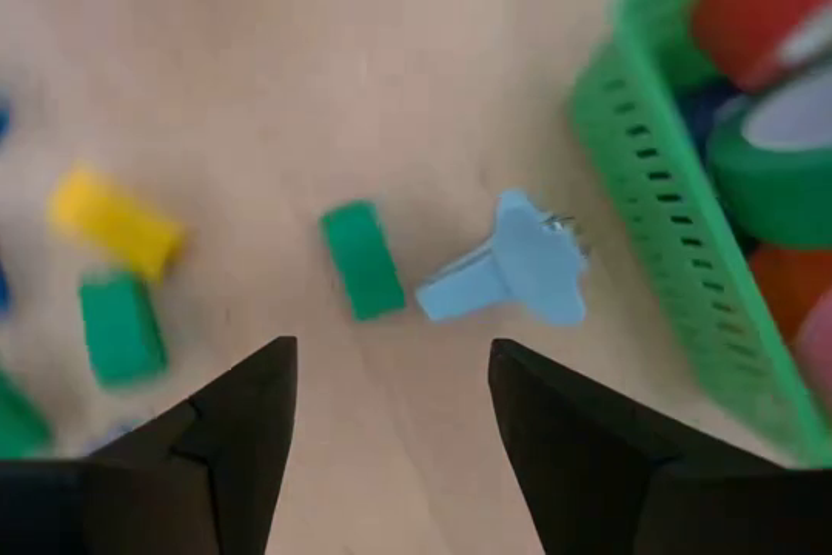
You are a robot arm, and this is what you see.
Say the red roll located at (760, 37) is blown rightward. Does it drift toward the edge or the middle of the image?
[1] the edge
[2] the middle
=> [1] the edge
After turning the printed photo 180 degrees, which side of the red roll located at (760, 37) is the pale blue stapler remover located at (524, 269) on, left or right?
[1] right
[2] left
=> [1] right
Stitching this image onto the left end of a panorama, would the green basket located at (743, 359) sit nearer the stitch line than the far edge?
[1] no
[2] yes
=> [2] yes
